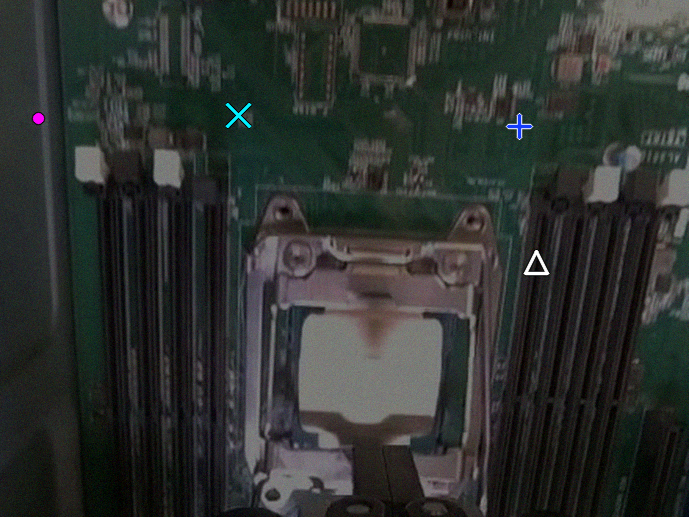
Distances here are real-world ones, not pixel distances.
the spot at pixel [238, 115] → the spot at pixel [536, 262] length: 9.5 cm.
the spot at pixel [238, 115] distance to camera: 17.4 cm.
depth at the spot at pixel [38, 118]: 16.4 cm.
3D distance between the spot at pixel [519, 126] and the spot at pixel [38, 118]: 13.2 cm.
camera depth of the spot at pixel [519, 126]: 17.6 cm.
